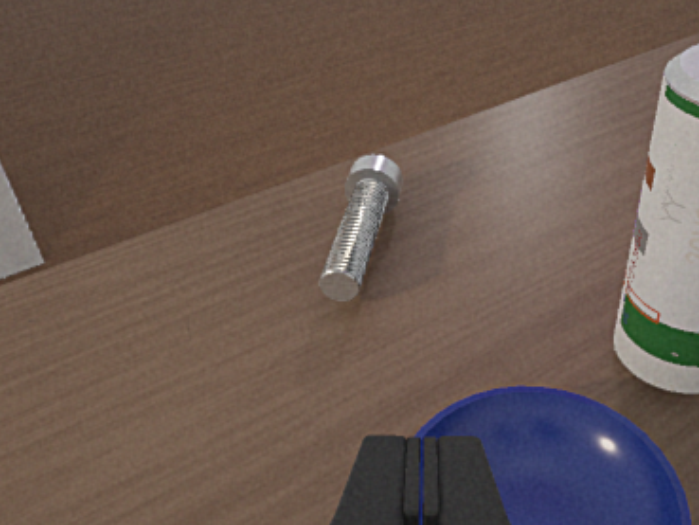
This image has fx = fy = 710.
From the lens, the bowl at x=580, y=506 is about 24 cm away.
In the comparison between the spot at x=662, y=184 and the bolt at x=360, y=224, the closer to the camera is the spot at x=662, y=184.
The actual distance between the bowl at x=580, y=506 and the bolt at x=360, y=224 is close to 17 cm.
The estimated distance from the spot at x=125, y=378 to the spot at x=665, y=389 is 23 cm.
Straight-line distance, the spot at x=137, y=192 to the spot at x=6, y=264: 33 cm.
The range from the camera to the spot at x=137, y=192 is 168 cm.
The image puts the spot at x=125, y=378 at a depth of 33 cm.
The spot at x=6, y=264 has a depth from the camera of 145 cm.
